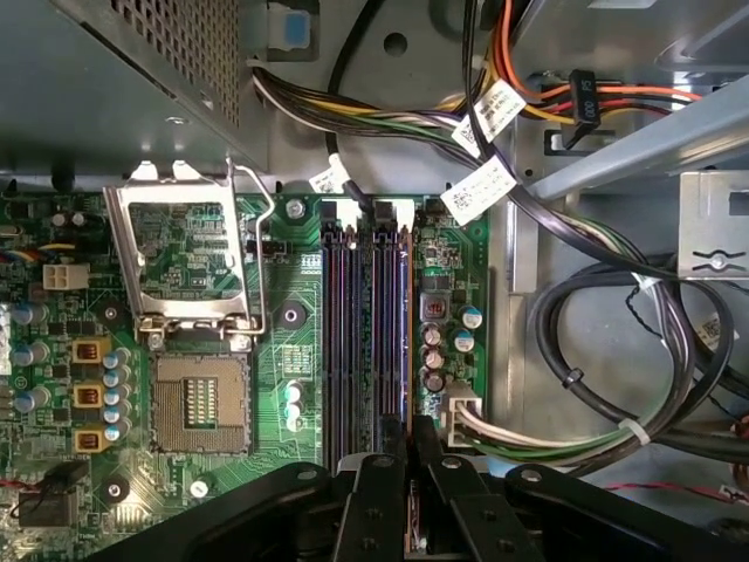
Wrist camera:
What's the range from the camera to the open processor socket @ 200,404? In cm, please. About 19.1 cm from the camera.
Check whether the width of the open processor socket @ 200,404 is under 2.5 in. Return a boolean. True
